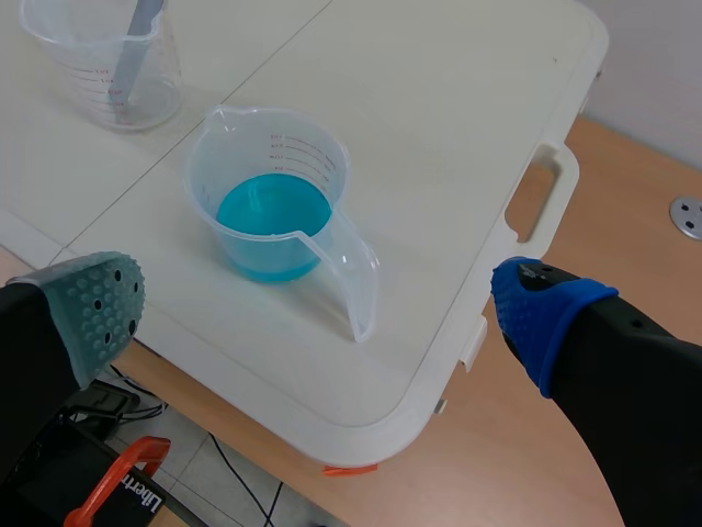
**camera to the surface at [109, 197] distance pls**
32.2 cm

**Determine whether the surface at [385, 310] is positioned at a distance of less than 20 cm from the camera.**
no

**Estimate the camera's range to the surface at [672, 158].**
72.1 cm

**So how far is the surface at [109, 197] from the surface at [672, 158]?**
83.8 cm

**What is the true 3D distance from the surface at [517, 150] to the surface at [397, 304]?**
18.9 cm

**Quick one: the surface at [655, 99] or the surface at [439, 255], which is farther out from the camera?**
the surface at [655, 99]

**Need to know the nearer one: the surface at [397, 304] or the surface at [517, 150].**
the surface at [397, 304]

